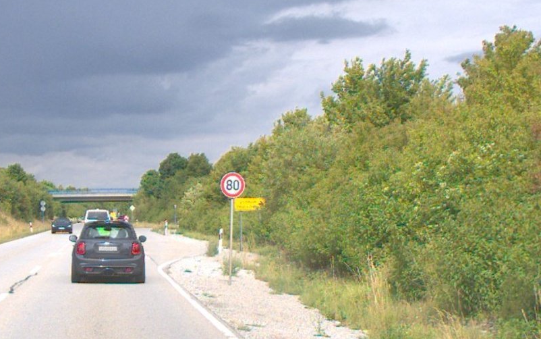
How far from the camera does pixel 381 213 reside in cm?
1990

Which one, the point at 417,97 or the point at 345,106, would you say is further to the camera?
the point at 345,106

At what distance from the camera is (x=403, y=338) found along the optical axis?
1550cm

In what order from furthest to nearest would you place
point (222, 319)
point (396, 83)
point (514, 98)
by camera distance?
point (396, 83)
point (514, 98)
point (222, 319)

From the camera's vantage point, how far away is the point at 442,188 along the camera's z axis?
2186 cm

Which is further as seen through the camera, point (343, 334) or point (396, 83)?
point (396, 83)

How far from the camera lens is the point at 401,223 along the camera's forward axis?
2344 cm

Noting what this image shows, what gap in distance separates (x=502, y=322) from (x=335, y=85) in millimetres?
41583

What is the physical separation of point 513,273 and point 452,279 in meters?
1.16

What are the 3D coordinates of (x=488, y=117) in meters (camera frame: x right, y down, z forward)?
(4.38, -1.00, 22.99)

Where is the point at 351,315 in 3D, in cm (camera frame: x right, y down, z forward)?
(141, 245, 1943)

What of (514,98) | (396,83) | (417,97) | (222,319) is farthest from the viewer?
(396,83)

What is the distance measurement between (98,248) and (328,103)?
3252 centimetres

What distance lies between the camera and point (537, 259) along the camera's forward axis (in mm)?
14500

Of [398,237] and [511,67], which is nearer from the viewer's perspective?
[398,237]

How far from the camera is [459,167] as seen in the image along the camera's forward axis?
21757 mm

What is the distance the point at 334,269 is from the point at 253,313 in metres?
8.93

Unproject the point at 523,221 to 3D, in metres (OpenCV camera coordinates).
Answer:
(3.81, 0.76, 17.23)

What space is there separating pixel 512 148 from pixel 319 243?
23.6 ft

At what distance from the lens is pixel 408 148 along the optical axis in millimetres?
27565

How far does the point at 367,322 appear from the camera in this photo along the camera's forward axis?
54.0ft

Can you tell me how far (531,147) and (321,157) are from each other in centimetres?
2294

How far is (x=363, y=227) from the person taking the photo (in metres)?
23.7
